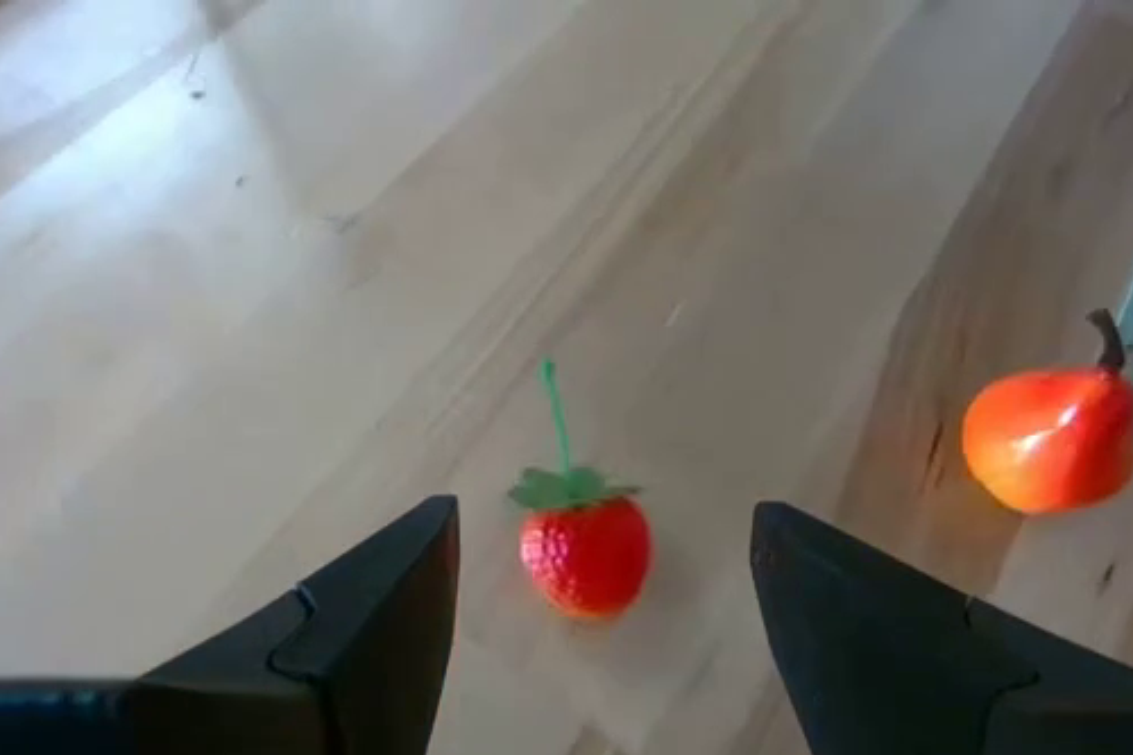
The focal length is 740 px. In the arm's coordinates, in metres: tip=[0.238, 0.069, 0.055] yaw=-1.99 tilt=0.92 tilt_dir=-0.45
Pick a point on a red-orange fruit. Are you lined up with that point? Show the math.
Red-orange fruit: pixel (1050, 438)
Spot straight below the gripper: (577, 635)
Error right in the picture ~ 0.094 m
Error up in the picture ~ 0.032 m
Picture right, in the arm's axes = (cos(yaw), sin(yaw)) = (cos(-1.99), sin(-1.99)) = (-0.407, -0.913)
Picture up, in the arm's axes = (-sin(yaw), cos(yaw)) = (0.913, -0.407)
Move = error right * picture right + error up * picture up = 0.094 * (-0.407, -0.913) + 0.032 * (0.913, -0.407) = (-0.009, -0.099) m
New position = tip + move = (0.238, 0.069) + (-0.009, -0.099) = (0.229, -0.030) m
Length of the move = sqrt((-0.009)**2 + (-0.099)**2) = 0.099 m
Lined up (within 0.02 m)? 0.099 >= 0.02, so no
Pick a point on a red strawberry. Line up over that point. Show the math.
Red strawberry: pixel (585, 552)
Spot straight below the gripper: (577, 635)
Error right in the picture ~ 0.001 m
Error up in the picture ~ 0.012 m
Picture right, in the arm's axes = (cos(yaw), sin(yaw)) = (cos(-1.99), sin(-1.99)) = (-0.407, -0.913)
Picture up, in the arm's axes = (-sin(yaw), cos(yaw)) = (0.913, -0.407)
Move = error right * picture right + error up * picture up = 0.001 * (-0.407, -0.913) + 0.012 * (0.913, -0.407) = (0.011, -0.006) m
New position = tip + move = (0.238, 0.069) + (0.011, -0.006) = (0.249, 0.063) m
Length of the move = sqrt(0.011**2 + (-0.006)**2) = 0.013 m
Lined up before moving (within 0.02 m)? 0.013 < 0.02, so yes
